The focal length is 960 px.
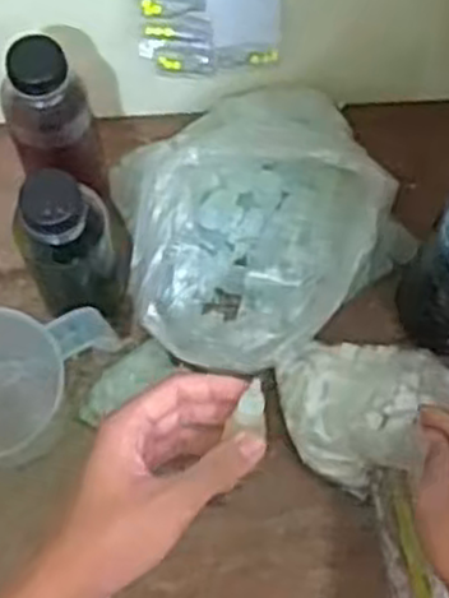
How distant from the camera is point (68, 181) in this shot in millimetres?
598

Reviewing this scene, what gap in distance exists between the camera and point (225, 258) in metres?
0.77

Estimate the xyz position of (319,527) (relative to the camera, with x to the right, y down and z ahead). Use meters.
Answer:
(0.071, 0.169, 0.730)

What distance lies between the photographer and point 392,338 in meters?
0.75

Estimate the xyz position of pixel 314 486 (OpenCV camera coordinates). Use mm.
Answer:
(68, 141, 738)

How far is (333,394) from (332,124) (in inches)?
8.41

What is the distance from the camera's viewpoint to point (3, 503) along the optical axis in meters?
0.73

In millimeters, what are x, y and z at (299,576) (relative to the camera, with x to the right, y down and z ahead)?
(55, 202, 719)

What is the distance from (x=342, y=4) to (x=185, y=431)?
33.9 centimetres

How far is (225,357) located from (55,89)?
0.23m

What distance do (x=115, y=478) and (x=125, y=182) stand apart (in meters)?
0.33

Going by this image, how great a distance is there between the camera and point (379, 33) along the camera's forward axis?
73.6 cm

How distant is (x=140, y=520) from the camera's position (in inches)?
19.95

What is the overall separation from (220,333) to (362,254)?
0.12m

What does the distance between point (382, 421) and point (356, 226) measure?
0.15 meters

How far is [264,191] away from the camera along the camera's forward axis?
2.553 feet

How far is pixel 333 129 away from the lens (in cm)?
74.6

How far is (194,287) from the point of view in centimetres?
74.6
